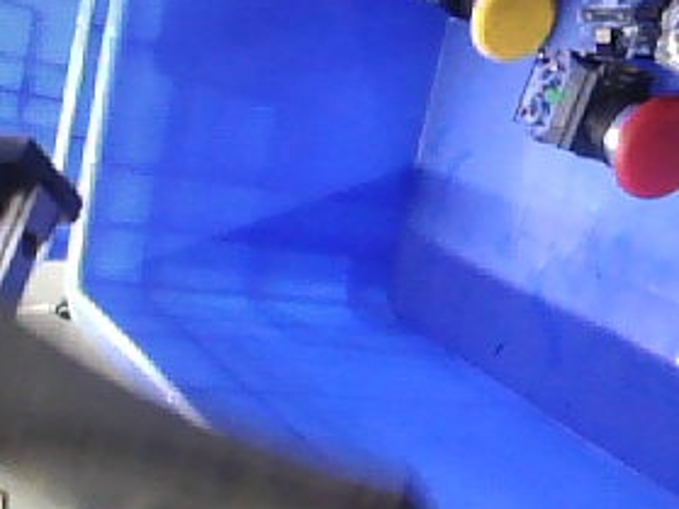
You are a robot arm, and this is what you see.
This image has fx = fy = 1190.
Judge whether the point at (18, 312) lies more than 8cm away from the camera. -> yes
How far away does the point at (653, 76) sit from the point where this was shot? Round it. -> 41cm, roughly.
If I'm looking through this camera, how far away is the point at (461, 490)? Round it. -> About 39cm from the camera.
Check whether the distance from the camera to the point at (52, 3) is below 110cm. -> yes
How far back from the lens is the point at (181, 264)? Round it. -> Its depth is about 52cm.
